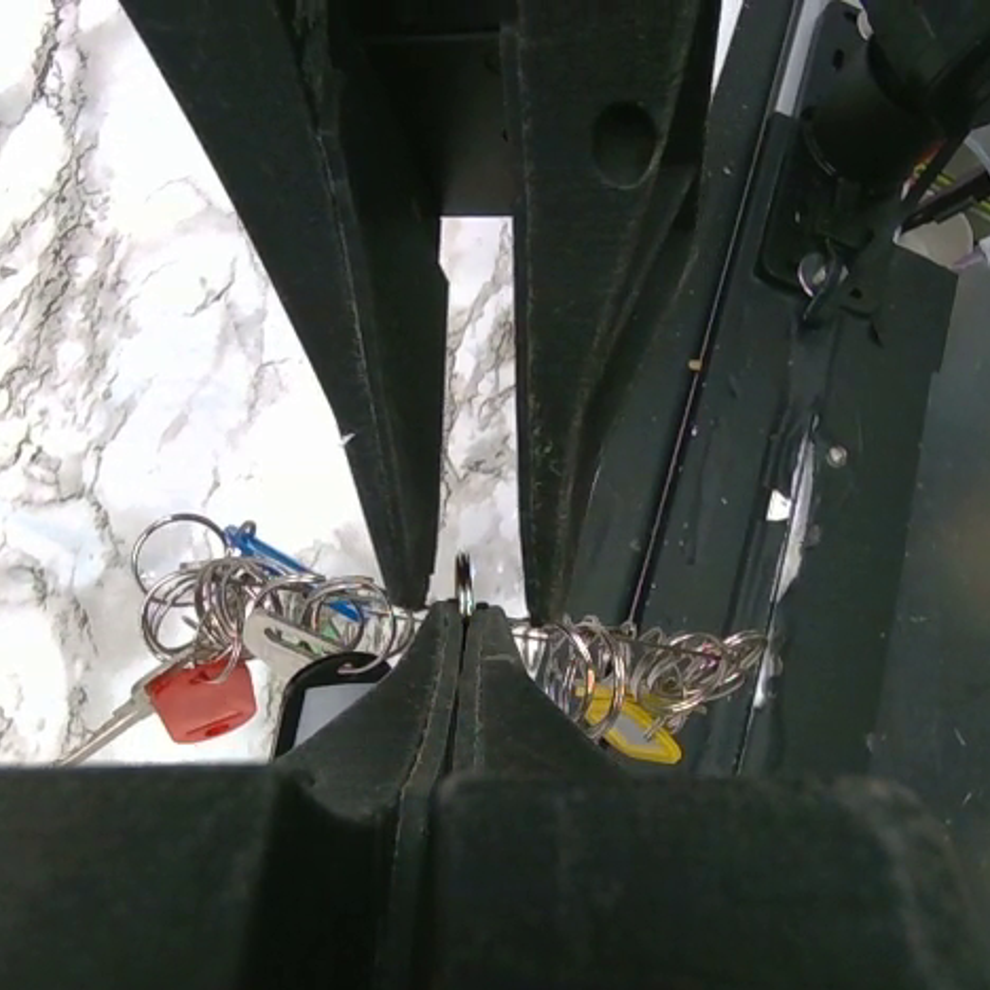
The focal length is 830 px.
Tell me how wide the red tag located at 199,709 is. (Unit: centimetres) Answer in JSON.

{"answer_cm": 2}

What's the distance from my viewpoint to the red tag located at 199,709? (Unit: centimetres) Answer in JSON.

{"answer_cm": 19}

